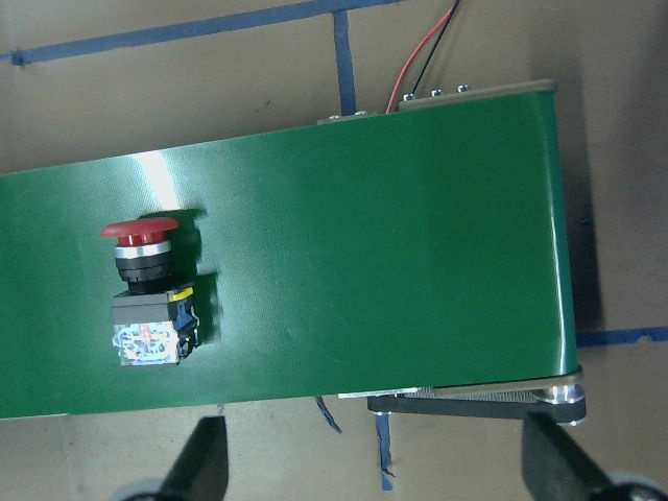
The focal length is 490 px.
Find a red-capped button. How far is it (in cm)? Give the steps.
Position in the image: (140, 232)
Opposite edges: (107, 236), (175, 227)
Apparent size = √((175 - 107)² + (236 - 227)²) = 69 px
True size ≈ 3.6 cm
Distance = focal length × true size / apparent size = 490 × 3.6 / 69 = 25.6 cm
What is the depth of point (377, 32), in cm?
32.0
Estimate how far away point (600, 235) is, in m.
0.318
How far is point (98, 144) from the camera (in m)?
0.351
